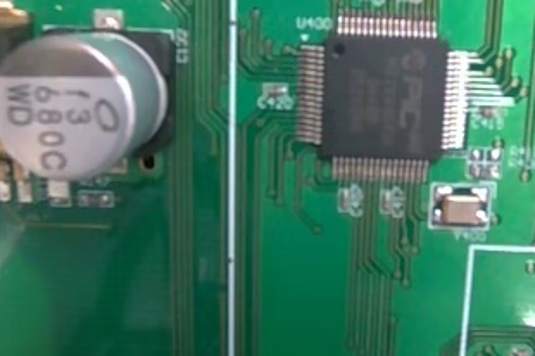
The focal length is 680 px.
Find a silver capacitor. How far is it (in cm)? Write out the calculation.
Pixel: (54, 104)
Opposite edges: (6, 149), (143, 51)
Span in pixels = sqrt((143 - 6)^2 + (149 - 51)^2) = 168 px
Real span ≈ 1.2 cm
Distance from the camera = focal length * real span / span in pixels = 680 * 1.2 / 168 = 4.9 cm
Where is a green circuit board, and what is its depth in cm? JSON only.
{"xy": [375, 223], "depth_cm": 5.7}
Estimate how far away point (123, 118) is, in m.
0.046
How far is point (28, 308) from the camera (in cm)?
5.9
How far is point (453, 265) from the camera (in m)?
0.058
